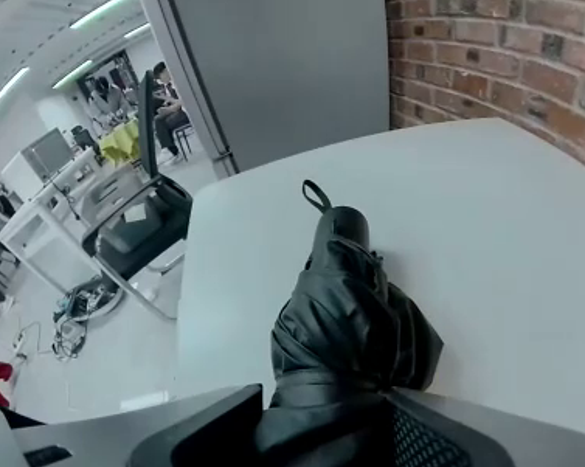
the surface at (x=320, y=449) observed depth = 2.5 inches.
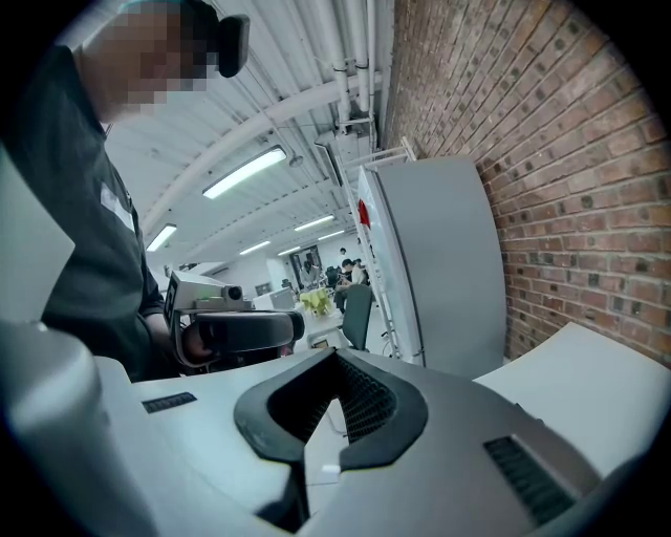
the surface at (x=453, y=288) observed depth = 22.7 inches.
